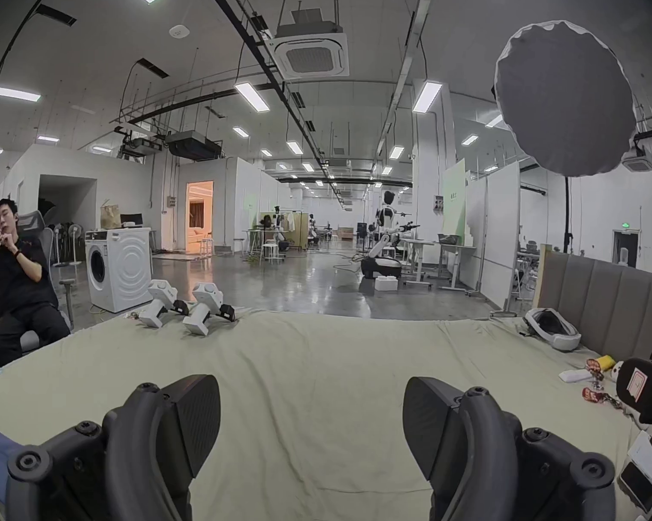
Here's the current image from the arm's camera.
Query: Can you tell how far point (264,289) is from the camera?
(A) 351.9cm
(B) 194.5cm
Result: (A) 351.9cm
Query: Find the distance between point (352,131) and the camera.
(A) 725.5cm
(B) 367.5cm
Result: (A) 725.5cm
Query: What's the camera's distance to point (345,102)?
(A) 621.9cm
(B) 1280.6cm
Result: (A) 621.9cm
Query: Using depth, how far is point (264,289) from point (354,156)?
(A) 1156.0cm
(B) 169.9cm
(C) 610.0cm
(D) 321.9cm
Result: (C) 610.0cm
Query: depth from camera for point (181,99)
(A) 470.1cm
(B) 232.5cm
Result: (A) 470.1cm
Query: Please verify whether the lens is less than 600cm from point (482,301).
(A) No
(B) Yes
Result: (B) Yes
